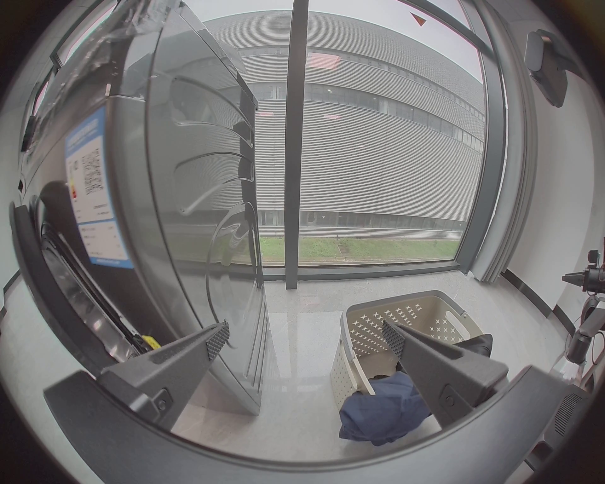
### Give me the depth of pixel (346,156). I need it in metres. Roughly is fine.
Maybe 0.77m.

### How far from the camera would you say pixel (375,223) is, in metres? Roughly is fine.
0.95m from the camera.

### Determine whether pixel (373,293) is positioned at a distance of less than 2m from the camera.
Yes.

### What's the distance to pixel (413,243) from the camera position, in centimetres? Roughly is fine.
It's about 104cm away.

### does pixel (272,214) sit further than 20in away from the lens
Yes.

